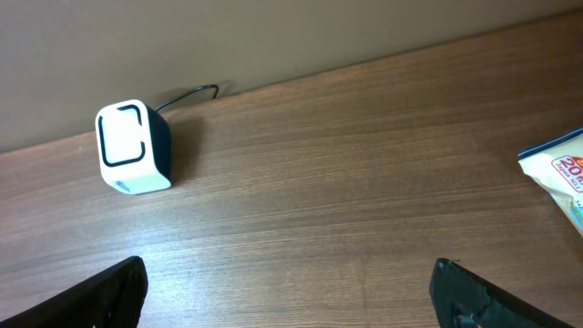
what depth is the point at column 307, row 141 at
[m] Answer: Roughly 0.429 metres.
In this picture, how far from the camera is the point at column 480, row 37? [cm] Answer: Around 42.0 centimetres.
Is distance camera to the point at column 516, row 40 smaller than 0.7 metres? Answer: yes
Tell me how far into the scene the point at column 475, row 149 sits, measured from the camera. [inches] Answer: It's 14.5 inches away.
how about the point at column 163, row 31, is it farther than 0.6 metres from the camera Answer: no
